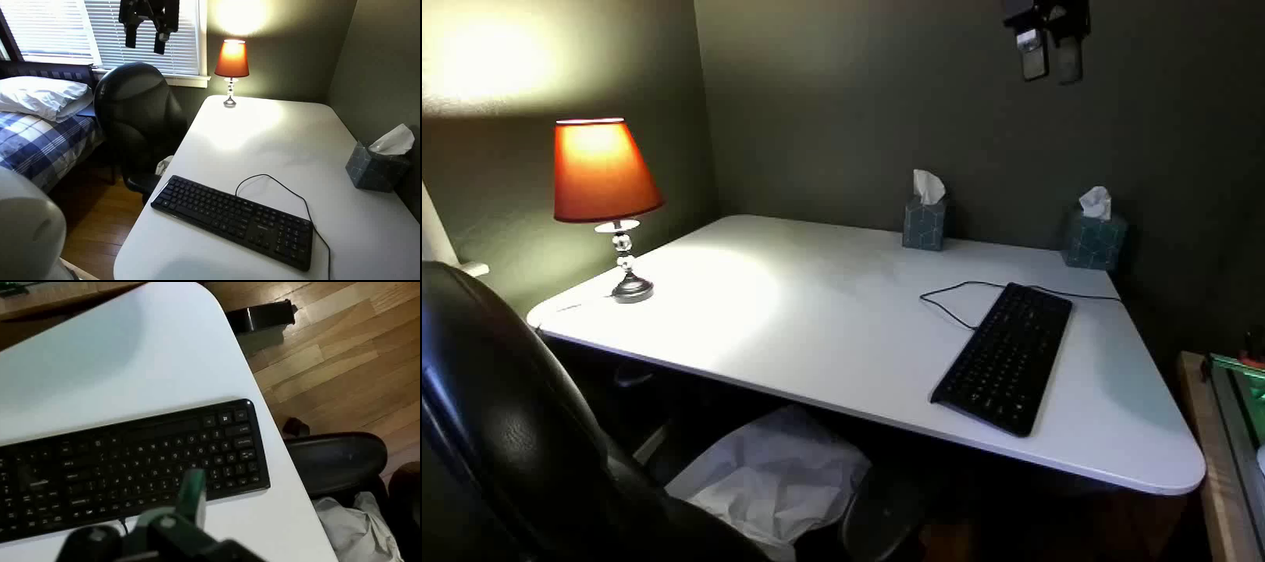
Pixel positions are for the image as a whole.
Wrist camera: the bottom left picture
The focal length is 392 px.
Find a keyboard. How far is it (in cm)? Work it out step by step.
Location: (102, 469)
Endpoints: (98, 427), (116, 518)
Span in the image = sqrt((116 - 98)^2 + (518 - 427)^2) = 93 px
Physical span ≈ 13.6 cm
Distance from the camera = focal length * physical span / span in the image = 392 * 13.6 / 93 = 57.3 cm
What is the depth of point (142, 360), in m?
0.58
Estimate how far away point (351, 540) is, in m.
0.79
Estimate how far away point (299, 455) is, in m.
0.65
